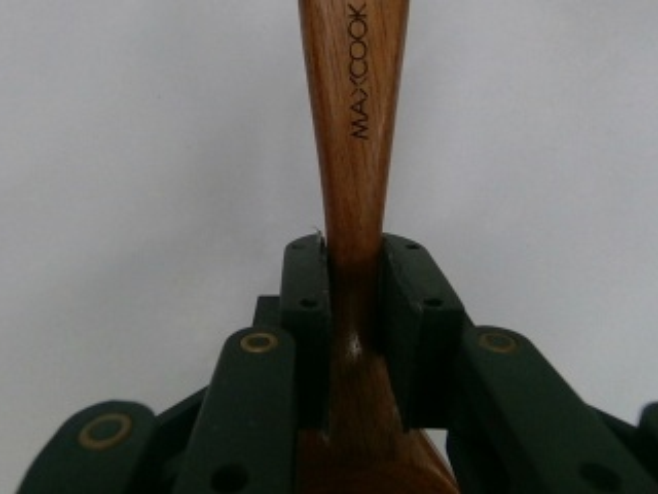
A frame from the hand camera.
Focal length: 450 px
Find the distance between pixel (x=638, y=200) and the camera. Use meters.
0.154
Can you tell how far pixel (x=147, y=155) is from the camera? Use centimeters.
13.7
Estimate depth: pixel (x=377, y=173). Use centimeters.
9.0
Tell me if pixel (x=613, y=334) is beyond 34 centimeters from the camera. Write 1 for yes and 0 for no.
0
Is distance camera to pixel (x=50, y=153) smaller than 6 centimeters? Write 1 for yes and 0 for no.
0
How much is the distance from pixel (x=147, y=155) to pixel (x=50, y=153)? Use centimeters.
3.0
